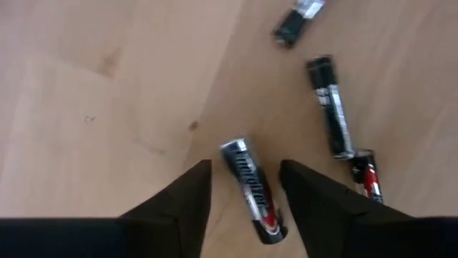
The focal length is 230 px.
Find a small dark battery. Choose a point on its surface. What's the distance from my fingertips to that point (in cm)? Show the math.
Where the fingertips would meet: pixel (252, 172), depth ≈ 11.0 cm
Small dark battery: pixel (320, 65), depth ≈ 8.6 cm
Forward = object depth − fingertip depth = 8.6 − 11.0 = -2.4 cm
Right of the fingertips ≈ 2.3 cm
Down from the fingertips ≈ -4.3 cm
Distance = √(forward² + right² + down²) = √((-2.4)² + 2.3² + (-4.3)²) = 5.4 cm
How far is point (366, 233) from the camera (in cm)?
5.3
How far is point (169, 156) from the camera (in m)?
0.10
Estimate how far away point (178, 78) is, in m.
0.10
